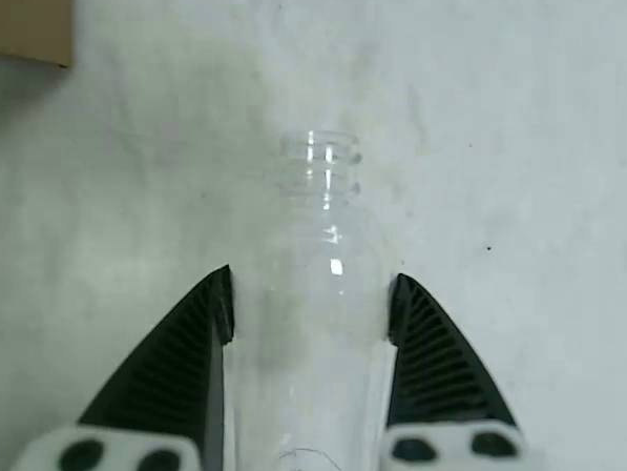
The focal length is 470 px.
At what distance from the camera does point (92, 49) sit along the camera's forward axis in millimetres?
157

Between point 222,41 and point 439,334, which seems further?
point 222,41

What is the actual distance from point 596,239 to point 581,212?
0.039 feet

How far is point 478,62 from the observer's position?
0.517 feet

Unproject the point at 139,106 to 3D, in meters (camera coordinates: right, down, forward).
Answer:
(-0.059, -0.043, 0.161)

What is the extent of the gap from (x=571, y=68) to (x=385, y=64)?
6.2 cm

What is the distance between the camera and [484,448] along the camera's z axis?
75mm

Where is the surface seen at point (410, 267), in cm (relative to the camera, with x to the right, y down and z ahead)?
(3.6, 1.2, 17.4)

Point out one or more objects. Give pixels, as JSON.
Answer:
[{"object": "uncapped bottle", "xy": [321, 228]}]

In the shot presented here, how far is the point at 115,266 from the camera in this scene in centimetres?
17.5

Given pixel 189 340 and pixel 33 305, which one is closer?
pixel 189 340

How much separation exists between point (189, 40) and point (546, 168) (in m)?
0.129

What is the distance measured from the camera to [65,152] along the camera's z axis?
0.165 meters

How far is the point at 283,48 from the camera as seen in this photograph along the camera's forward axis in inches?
6.17

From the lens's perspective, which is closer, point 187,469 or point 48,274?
point 187,469

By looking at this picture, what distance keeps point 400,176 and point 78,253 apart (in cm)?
11.9

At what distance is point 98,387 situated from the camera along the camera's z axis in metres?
0.187

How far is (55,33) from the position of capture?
0.493ft
